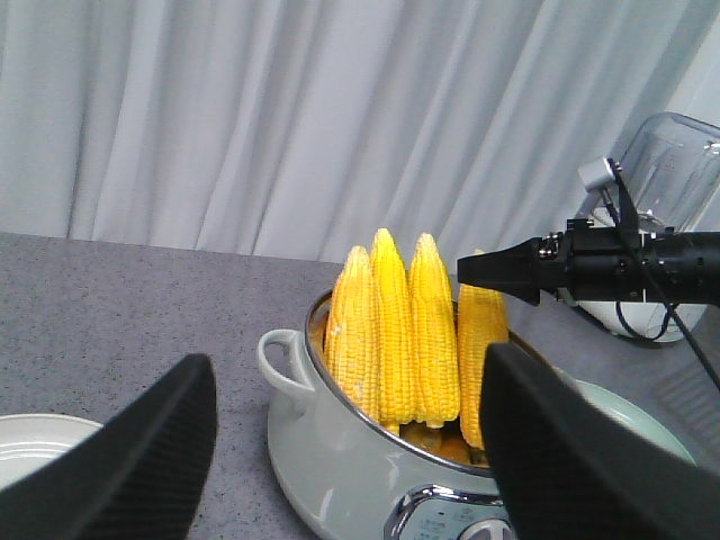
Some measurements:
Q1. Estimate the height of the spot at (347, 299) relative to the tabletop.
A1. It's 15.5cm up.

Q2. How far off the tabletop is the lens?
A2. It's 38.6cm up.

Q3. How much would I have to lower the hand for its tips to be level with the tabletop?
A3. The tips are 31.2cm up.

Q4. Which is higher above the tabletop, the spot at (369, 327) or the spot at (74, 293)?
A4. It's the spot at (369, 327).

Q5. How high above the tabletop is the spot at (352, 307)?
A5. It's 15.2cm up.

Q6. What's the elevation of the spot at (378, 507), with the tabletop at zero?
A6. Its height is 8.2cm.

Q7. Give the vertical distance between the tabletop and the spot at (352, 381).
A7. It's 11.3cm up.

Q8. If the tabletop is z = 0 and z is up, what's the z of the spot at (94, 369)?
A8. Its height is 0.0cm.

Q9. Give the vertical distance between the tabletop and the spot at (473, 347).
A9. Its height is 13.5cm.

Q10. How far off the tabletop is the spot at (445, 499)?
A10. Its height is 11.4cm.

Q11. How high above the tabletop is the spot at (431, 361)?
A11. It's 11.5cm up.

